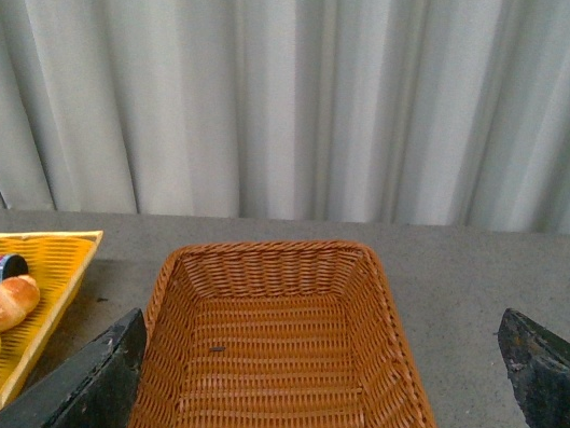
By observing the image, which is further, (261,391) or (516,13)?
(516,13)

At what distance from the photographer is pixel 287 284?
1.659ft

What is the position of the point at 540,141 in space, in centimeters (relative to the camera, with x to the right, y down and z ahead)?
(36.2, -10.2, 61.1)

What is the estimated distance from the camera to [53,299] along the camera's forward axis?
509mm

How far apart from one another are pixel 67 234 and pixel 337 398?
383mm

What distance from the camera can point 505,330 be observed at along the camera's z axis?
3.85 inches

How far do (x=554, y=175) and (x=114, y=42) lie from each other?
0.665m

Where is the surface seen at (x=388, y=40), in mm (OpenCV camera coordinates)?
(136, -228, 568)

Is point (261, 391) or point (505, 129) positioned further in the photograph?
point (505, 129)

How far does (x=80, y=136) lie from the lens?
0.620 m

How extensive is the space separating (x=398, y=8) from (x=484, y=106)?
0.187 meters

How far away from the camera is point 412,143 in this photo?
66.1 cm

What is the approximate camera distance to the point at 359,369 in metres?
0.409

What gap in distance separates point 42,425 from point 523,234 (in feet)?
2.369

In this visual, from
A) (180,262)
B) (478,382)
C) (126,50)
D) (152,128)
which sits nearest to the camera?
(478,382)

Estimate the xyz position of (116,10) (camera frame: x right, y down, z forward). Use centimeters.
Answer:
(-22.1, -26.8, 56.2)

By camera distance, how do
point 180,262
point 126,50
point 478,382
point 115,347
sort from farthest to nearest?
point 126,50 > point 180,262 > point 478,382 > point 115,347

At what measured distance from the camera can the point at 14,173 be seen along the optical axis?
662 mm

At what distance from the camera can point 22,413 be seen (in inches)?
2.56

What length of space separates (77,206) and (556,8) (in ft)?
2.463

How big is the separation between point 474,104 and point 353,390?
42.5 cm

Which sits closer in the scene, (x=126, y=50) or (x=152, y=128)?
(x=126, y=50)

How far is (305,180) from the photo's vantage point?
0.681 m
